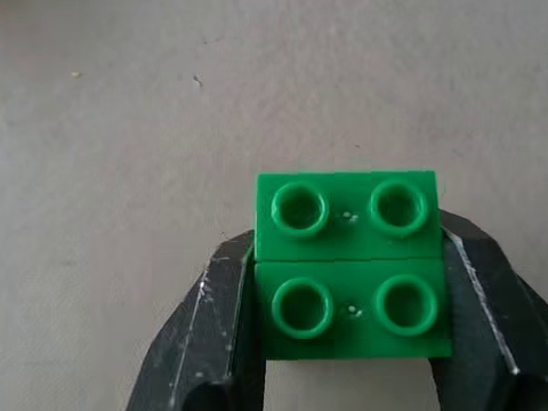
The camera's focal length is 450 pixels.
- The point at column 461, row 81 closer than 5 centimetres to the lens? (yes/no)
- no
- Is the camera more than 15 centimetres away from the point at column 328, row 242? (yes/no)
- no
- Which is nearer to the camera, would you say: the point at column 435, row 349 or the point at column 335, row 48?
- the point at column 435, row 349
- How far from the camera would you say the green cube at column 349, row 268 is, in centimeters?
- 7.9 centimetres
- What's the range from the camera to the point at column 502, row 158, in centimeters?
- 12.1 centimetres
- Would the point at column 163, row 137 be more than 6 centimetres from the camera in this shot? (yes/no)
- yes
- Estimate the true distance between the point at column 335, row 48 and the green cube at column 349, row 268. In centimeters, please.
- 7.7 centimetres
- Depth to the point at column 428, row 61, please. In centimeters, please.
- 13.0 centimetres
